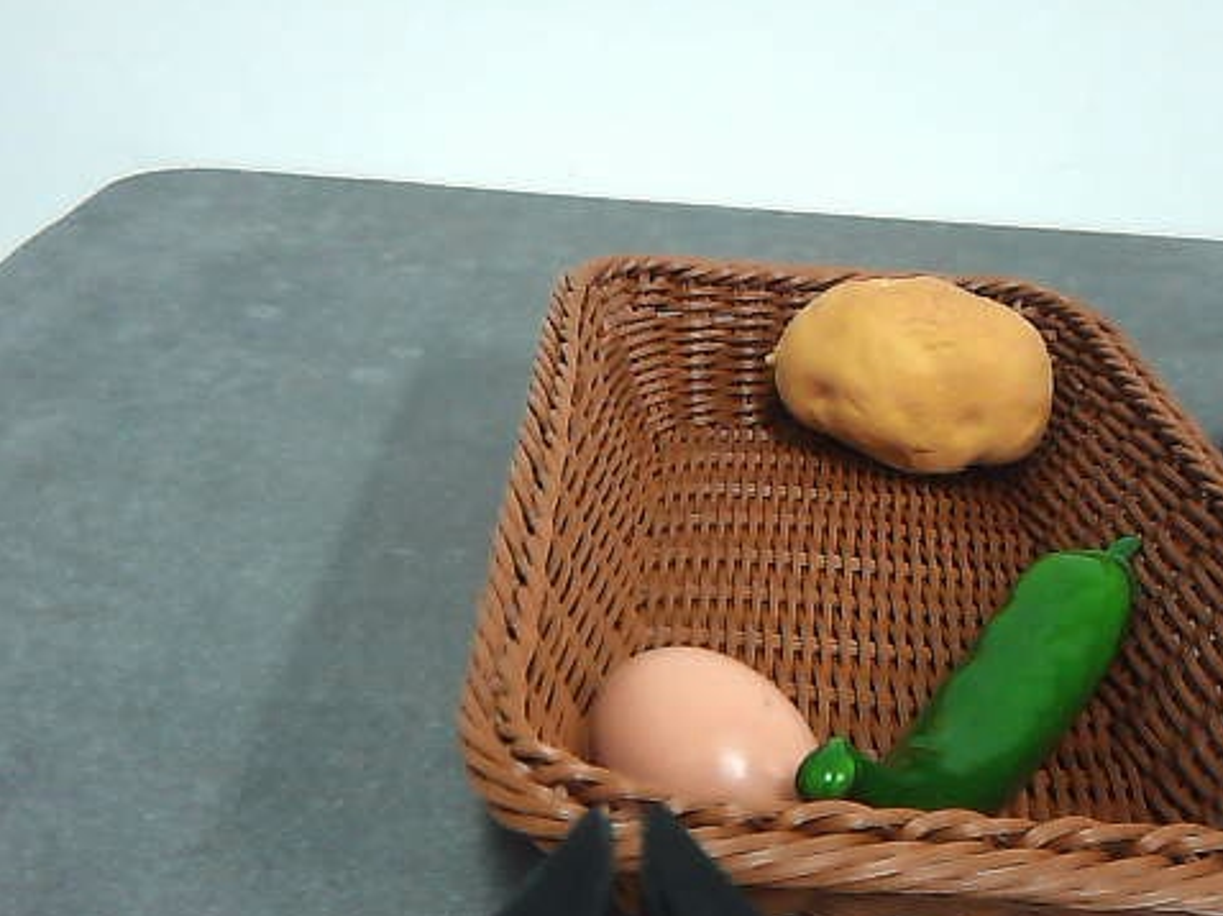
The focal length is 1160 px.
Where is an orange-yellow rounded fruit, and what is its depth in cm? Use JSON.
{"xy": [919, 372], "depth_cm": 37.4}
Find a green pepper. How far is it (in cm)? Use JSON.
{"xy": [1004, 710], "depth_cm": 26.8}
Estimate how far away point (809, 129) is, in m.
0.69
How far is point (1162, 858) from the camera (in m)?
0.21
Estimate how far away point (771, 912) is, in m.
0.23
